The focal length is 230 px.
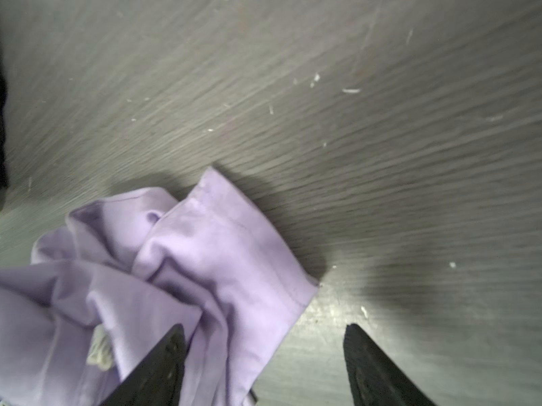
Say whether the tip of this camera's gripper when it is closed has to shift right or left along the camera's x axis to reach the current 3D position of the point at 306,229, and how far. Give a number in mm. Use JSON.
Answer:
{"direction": "right", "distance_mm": 21}

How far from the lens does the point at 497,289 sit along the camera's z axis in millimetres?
86

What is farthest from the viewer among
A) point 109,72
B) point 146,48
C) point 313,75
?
point 109,72

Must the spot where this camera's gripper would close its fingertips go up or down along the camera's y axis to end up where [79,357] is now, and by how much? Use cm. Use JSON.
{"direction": "down", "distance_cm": 2.2}

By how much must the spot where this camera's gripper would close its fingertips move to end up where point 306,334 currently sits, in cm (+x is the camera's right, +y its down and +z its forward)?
(2.2, 1.7, 3.2)

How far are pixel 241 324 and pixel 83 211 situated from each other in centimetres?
14.8

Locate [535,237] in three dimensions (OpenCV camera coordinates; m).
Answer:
(0.091, 0.011, 0.080)

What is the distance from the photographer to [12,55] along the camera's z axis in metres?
0.264

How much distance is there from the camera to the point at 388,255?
10.2 centimetres

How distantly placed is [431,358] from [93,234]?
0.706 feet

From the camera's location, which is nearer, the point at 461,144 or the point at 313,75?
the point at 461,144

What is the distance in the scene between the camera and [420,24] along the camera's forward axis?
3.45 inches

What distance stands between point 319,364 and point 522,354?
8.3cm

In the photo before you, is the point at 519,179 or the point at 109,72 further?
the point at 109,72

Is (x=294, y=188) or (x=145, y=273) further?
(x=145, y=273)

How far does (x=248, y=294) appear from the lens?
0.437ft

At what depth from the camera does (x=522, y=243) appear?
0.081 m

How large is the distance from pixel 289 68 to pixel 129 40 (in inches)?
5.27

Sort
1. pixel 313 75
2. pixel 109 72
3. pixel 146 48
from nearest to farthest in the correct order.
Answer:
1. pixel 313 75
2. pixel 146 48
3. pixel 109 72

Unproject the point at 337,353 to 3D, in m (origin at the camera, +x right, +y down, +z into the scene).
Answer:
(0.035, 0.074, 0.118)

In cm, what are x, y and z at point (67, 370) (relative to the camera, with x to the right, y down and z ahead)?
(-10.0, 7.7, 10.8)

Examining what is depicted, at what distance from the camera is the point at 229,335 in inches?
5.62

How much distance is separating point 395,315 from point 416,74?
96 millimetres

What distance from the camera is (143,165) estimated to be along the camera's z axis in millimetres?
175

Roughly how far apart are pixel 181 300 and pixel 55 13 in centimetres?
27.4

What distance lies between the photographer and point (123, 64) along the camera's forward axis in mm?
172

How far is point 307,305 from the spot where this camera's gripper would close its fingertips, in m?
0.035
